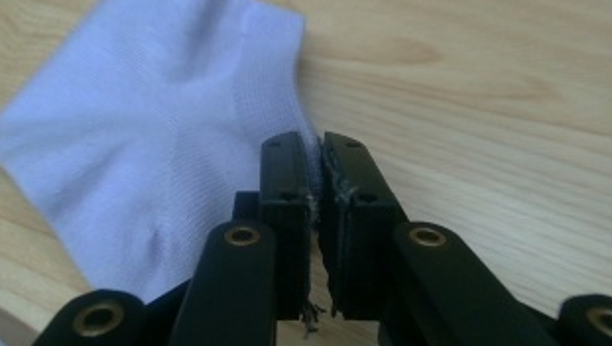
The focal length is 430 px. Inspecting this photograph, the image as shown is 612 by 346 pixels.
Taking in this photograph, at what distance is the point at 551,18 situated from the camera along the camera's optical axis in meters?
0.15

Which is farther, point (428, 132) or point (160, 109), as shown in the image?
point (428, 132)

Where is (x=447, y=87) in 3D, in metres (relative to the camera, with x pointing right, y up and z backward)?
(0.045, 0.028, -0.142)

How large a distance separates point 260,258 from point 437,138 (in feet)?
0.29

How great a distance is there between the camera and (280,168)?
0.08 meters

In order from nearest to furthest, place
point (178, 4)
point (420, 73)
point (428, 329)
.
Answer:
point (428, 329)
point (178, 4)
point (420, 73)

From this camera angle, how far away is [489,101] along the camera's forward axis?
0.460ft

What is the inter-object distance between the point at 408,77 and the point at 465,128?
0.02 metres

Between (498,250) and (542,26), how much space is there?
0.269 ft

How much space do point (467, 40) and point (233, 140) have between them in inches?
3.75

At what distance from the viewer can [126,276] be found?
90 millimetres

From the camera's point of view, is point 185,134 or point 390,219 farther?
point 185,134

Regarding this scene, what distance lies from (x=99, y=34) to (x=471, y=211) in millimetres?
118

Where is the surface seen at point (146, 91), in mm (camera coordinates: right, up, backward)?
(-40, 21, -104)

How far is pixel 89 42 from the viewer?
4.48 inches

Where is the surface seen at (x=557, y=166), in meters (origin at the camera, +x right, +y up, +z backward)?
(0.074, 0.002, -0.133)

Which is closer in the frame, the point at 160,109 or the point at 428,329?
the point at 428,329

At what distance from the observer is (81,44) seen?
114mm

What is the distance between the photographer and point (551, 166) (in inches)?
5.22

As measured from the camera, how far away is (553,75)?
0.473ft

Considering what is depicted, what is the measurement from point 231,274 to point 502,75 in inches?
4.74

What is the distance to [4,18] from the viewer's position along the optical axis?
0.15 m

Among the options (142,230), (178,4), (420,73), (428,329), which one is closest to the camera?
(428,329)
